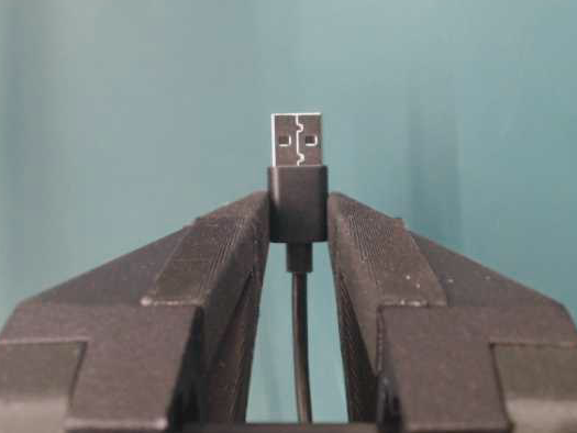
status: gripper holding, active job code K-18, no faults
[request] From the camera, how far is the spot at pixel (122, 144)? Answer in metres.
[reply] 0.237 m.
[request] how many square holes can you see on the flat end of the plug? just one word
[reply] two
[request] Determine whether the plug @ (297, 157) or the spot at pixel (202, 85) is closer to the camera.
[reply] The plug @ (297, 157).
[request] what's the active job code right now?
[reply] the active job code is K-18.
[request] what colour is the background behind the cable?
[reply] the background is a teal blue-green.
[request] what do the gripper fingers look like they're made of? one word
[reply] plastic
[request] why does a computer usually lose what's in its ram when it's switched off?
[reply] ordinary ram needs constant power to hold its data, so it's lost when the power goes.
